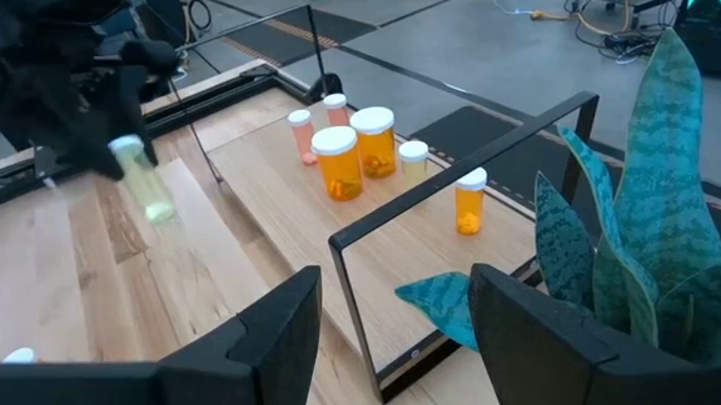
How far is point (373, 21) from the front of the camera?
3.791m

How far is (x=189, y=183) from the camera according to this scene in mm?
587

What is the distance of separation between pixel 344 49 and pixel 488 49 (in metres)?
1.158

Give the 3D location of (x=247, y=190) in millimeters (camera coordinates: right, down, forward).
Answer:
(-132, -14, 472)

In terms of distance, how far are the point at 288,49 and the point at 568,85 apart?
7.062ft

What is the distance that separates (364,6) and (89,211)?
13.813 ft

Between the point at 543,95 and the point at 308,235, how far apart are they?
7.536 feet

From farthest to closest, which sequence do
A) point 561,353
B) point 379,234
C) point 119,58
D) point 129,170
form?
point 379,234 > point 119,58 > point 129,170 > point 561,353

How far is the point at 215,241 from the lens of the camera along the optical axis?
18.98 inches

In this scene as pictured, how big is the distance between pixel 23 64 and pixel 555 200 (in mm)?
314

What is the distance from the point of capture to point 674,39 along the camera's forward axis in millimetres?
190

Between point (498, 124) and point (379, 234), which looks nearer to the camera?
point (379, 234)

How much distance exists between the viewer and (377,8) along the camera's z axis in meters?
4.122

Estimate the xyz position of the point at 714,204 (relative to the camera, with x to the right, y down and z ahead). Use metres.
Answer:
(1.294, 0.007, 1.474)

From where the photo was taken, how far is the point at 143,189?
0.935 ft

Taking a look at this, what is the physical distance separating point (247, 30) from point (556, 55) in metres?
2.770

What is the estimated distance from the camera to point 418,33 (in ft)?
11.211

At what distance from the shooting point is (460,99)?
243.8 cm

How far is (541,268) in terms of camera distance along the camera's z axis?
0.638 ft

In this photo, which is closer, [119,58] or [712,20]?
[119,58]

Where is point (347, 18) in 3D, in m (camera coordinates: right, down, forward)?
(-0.129, -1.812, 4.027)

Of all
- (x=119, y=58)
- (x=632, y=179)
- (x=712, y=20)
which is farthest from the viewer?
(x=712, y=20)

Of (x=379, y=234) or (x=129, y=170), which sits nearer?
(x=129, y=170)
